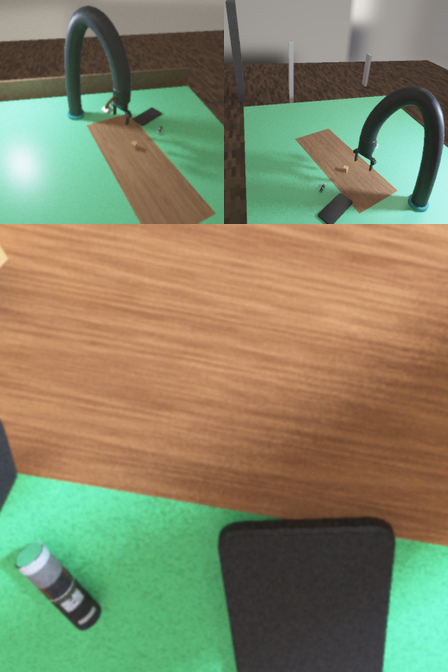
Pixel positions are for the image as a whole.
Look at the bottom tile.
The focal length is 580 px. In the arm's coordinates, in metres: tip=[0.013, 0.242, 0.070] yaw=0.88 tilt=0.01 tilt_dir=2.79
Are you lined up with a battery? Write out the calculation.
Battery: at (58, 585)
Where the gripper would land: (256, 228)
Offset right in the image ~ -0.086 m
Offset up in the image ~ -0.162 m
Image right, in the arm's axes = (cos(yaw), sin(yaw)) = (cos(0.88), sin(0.88)) = (0.637, 0.771)
Image up, in the arm's axes = (-sin(yaw), cos(yaw)) = (-0.771, 0.637)
Move = offset right * image right + offset up * image up = -0.086 * (0.637, 0.771) + (-0.162) * (-0.771, 0.637) = (0.070, -0.169) m
New position = tip + move = (0.013, 0.242) + (0.070, -0.169) = (0.083, 0.073) m
Distance to move = sqrt(0.070**2 + (-0.169)**2) = 0.183 m
Lined up (within 0.02 m)? 0.183 >= 0.02, so no
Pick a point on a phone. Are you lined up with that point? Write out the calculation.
Phone: at (308, 595)
Where the gripper would land: (256, 228)
Offset right in the image ~ 0.026 m
Offset up in the image ~ -0.170 m
Image right, in the arm's axes = (cos(yaw), sin(yaw)) = (cos(0.88), sin(0.88)) = (0.637, 0.771)
Image up, in the arm's axes = (-sin(yaw), cos(yaw)) = (-0.771, 0.637)
Move = offset right * image right + offset up * image up = 0.026 * (0.637, 0.771) + (-0.170) * (-0.771, 0.637) = (0.148, -0.088) m
New position = tip + move = (0.013, 0.242) + (0.148, -0.088) = (0.161, 0.154) m
Distance to move = sqrt(0.148**2 + (-0.088)**2) = 0.172 m
Lined up (within 0.02 m)? 0.172 >= 0.02, so no
